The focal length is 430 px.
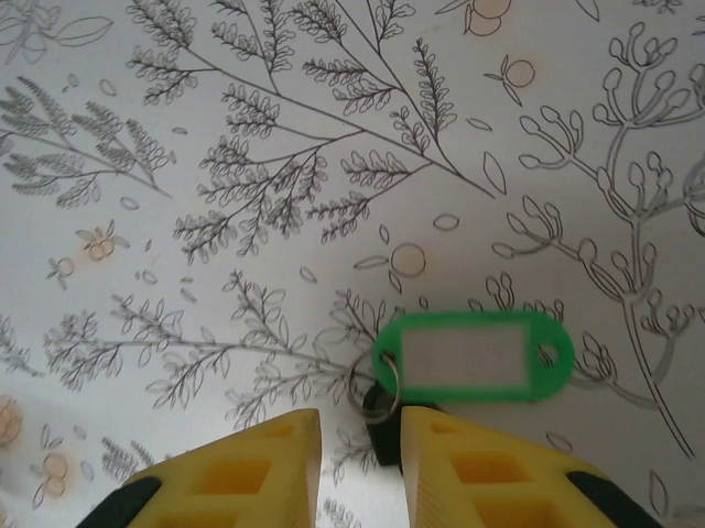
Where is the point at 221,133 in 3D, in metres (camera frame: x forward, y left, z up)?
(0.125, 0.039, 0.038)

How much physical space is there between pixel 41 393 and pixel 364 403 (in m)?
0.107

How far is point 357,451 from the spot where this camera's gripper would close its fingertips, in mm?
28

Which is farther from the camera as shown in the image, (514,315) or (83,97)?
(83,97)

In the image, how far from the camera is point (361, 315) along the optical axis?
0.116 meters

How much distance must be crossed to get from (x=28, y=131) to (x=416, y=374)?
0.145 m

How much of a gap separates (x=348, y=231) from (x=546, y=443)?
0.243ft

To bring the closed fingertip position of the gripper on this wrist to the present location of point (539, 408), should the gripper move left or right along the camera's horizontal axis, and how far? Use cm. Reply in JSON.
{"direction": "right", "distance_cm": 4.5}

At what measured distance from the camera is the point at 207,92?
0.412ft

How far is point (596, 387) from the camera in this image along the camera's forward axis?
104 mm

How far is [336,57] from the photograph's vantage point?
0.118 metres

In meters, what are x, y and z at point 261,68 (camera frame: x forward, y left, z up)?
(0.122, 0.027, 0.056)

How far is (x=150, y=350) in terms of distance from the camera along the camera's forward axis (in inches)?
5.11

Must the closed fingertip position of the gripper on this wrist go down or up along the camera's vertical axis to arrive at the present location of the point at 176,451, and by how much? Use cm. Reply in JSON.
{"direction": "down", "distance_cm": 2.1}

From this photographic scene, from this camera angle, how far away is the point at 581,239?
105 millimetres

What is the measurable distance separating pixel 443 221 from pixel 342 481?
0.249 ft

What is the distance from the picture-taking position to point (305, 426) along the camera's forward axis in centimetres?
8.0

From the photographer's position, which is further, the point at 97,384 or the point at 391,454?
the point at 97,384

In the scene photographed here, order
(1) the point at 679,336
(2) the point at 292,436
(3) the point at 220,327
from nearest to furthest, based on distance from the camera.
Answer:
1. (2) the point at 292,436
2. (1) the point at 679,336
3. (3) the point at 220,327

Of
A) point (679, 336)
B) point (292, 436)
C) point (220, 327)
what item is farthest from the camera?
point (220, 327)

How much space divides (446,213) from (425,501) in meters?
0.069

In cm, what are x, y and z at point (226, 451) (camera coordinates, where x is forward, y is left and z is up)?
(7.2, 2.2, -3.2)

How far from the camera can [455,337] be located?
0.364 ft

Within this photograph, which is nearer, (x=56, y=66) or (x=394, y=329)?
(x=394, y=329)

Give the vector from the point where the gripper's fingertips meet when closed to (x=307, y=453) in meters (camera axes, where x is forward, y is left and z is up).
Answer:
(-0.017, 0.010, 0.002)

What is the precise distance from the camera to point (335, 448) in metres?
0.118

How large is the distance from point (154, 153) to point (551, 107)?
0.112 m
